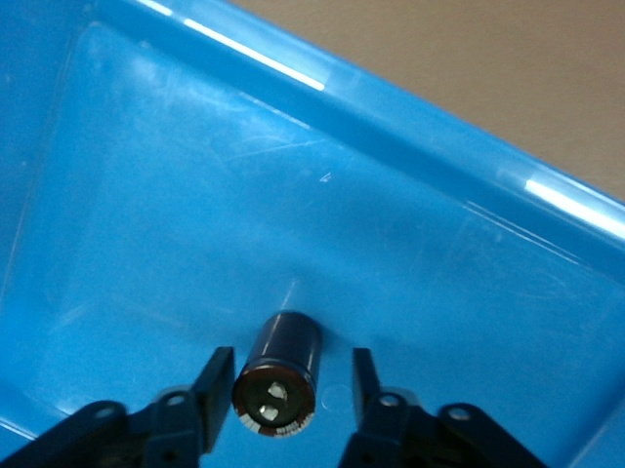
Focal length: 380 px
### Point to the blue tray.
(146,195)

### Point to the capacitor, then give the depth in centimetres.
(282,361), 13.5 cm

